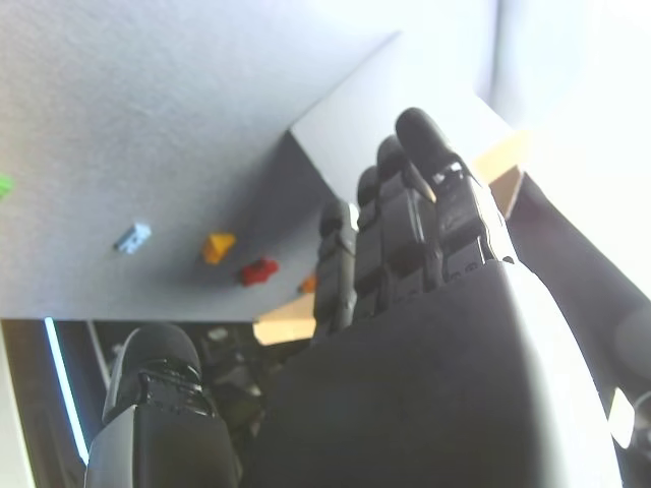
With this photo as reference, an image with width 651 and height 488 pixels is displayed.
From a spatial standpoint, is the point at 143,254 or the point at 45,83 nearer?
the point at 45,83

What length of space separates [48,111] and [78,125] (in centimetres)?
1.9

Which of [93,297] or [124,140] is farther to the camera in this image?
[93,297]

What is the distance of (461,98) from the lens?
0.276m

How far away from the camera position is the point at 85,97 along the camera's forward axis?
0.218 metres

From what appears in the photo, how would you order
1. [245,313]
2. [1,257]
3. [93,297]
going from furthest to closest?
[245,313], [93,297], [1,257]

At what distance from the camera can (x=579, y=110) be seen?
0.387 m

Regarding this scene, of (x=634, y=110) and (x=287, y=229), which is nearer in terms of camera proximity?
(x=634, y=110)

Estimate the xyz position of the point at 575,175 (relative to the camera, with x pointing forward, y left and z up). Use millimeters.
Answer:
(469, -320, 119)

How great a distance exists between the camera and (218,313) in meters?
0.595

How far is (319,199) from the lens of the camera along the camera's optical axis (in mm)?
462

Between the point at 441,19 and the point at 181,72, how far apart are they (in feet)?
0.816

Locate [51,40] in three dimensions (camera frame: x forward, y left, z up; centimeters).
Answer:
(18.5, 17.0, 12.6)

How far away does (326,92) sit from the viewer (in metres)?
0.318

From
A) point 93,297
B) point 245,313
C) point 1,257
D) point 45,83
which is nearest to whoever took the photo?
point 45,83

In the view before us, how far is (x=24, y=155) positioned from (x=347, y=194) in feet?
0.762

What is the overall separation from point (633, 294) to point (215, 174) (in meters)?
0.613

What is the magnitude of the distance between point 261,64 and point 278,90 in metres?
0.029

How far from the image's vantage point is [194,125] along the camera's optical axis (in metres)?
0.276

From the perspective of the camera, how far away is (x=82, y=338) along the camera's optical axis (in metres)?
0.611

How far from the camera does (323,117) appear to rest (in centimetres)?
31.7

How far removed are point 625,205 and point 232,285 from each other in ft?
1.874

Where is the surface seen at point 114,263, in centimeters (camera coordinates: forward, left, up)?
(35.9, 25.2, -0.5)
